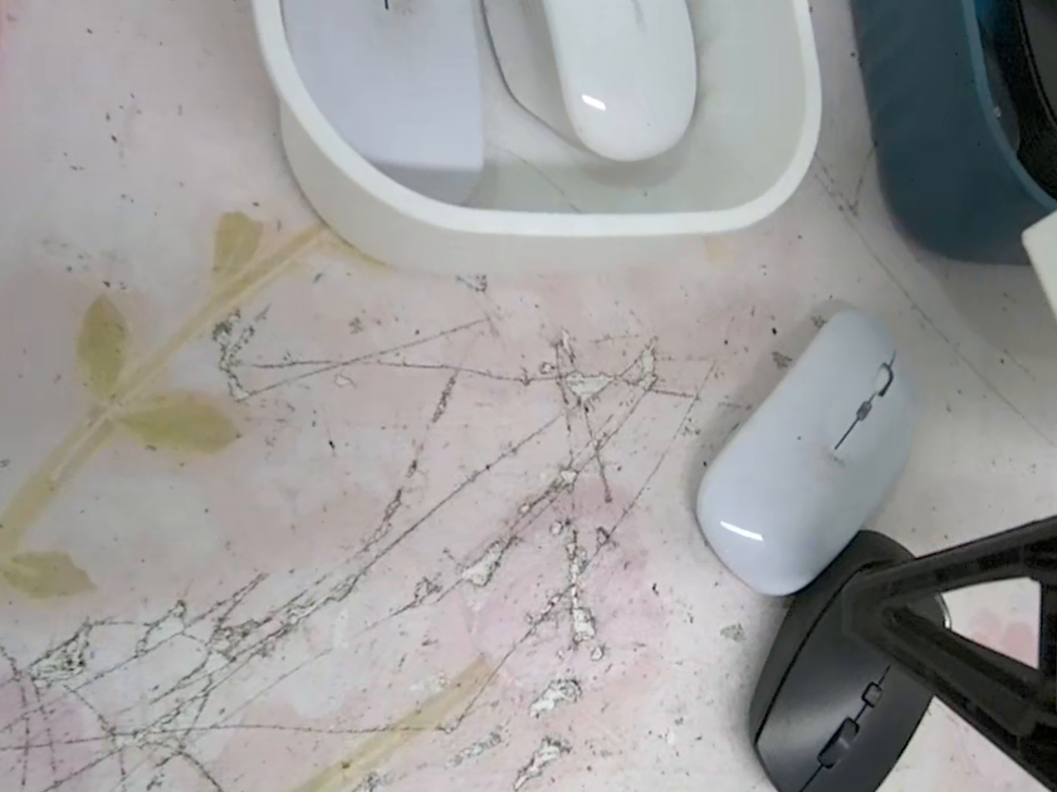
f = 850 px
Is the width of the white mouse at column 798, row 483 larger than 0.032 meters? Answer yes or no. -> Yes
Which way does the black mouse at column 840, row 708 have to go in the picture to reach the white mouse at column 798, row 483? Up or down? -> Up
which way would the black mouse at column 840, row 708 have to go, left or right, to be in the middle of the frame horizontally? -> Left
